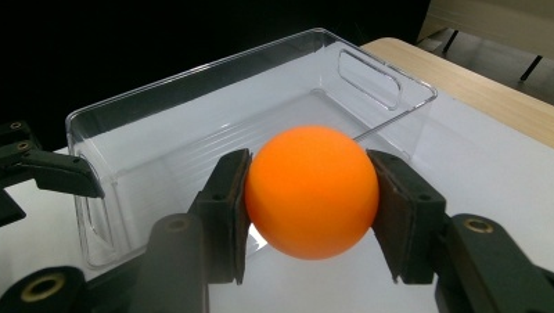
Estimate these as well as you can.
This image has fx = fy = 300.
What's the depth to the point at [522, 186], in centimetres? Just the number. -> 24.9
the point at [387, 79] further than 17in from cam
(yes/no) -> No
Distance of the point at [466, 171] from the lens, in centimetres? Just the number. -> 26.6
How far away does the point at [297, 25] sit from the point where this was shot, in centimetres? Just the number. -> 82.4
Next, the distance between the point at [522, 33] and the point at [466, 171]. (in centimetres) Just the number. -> 140.6
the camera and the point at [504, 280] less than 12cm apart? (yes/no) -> Yes
